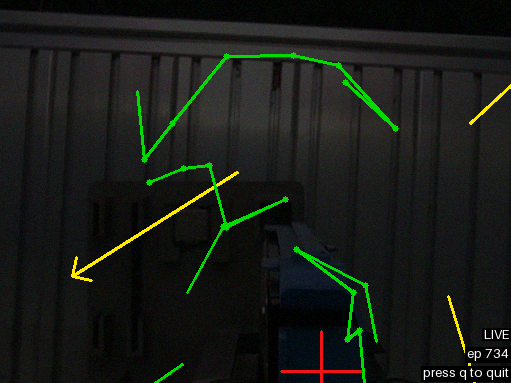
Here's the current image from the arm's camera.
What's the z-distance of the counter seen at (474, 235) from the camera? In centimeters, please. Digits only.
48.1
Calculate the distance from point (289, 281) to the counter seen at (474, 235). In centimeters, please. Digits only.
41.6
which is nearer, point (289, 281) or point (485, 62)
point (289, 281)
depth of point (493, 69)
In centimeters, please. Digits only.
47.4
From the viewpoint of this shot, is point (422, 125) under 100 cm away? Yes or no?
yes
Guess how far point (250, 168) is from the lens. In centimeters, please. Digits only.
48.3
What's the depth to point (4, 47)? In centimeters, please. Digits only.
48.6
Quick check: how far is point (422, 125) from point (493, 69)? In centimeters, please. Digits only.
9.0
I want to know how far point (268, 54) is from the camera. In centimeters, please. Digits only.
47.9
